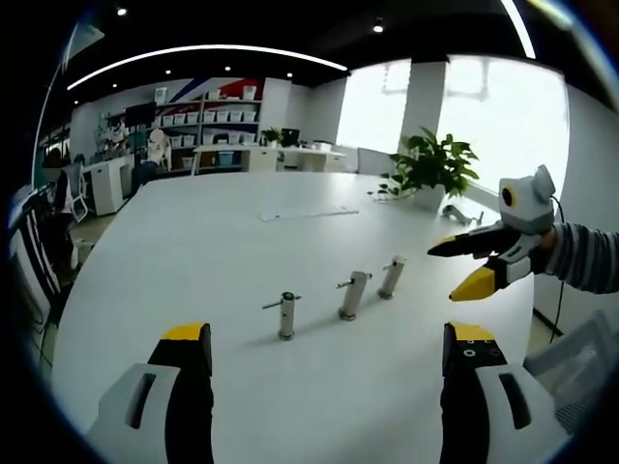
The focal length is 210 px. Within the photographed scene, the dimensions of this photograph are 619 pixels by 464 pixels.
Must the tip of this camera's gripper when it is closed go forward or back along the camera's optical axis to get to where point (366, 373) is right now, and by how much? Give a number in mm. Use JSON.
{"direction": "forward", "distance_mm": 60}

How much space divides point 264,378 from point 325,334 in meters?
0.088

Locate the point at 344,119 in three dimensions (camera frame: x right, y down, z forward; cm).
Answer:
(48.6, -262.3, 403.4)

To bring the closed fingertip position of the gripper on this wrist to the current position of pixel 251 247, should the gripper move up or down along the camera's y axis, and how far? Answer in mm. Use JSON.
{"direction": "up", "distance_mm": 38}

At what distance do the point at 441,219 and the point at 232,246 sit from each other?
0.745m

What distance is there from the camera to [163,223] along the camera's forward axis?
379 millimetres

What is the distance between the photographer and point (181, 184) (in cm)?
68.7

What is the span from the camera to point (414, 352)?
20.1cm

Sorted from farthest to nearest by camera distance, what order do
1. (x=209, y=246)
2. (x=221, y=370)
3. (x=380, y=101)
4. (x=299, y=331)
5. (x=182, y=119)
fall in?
(x=182, y=119) → (x=380, y=101) → (x=209, y=246) → (x=299, y=331) → (x=221, y=370)

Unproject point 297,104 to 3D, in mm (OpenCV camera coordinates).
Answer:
(-726, -3729, 4907)

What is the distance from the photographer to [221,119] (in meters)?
3.888

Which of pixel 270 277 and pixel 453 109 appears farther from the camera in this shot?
pixel 453 109

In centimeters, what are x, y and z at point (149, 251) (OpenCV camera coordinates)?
(-32.6, 2.8, 28.1)

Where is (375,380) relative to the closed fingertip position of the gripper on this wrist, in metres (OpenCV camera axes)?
(0.051, 0.089, 0.052)

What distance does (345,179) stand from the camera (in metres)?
1.101

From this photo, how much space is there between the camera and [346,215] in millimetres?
583

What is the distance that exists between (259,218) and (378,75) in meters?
4.143

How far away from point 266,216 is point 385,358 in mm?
415

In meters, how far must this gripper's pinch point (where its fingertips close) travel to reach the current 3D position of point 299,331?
0.118

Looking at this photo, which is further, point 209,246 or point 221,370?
point 209,246

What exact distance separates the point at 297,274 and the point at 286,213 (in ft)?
0.835

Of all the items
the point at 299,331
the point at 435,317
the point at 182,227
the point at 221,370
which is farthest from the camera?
the point at 182,227

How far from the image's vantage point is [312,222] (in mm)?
498

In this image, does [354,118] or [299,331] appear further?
[354,118]

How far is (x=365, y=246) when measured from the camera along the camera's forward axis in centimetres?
42.8

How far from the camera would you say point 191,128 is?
3697 millimetres

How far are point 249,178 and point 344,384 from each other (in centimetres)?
87.6
